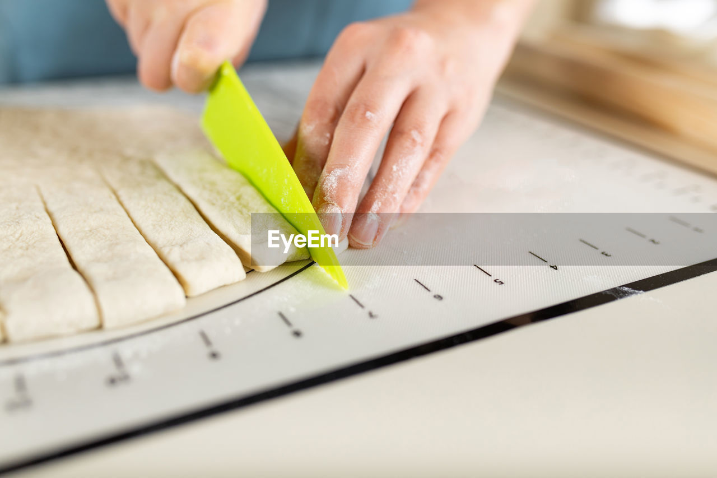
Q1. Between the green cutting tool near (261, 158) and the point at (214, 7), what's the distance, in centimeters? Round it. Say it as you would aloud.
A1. nine centimetres

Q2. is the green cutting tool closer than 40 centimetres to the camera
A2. yes

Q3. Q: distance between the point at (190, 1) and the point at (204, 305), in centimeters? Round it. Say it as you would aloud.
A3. sixteen centimetres

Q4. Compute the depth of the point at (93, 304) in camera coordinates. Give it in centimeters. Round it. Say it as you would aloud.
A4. twenty-two centimetres

